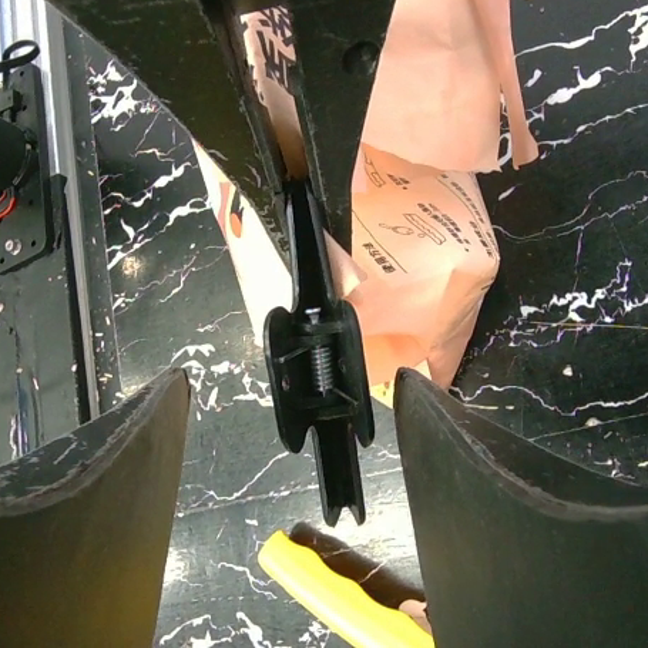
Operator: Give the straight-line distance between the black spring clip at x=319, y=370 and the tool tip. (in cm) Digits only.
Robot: 1
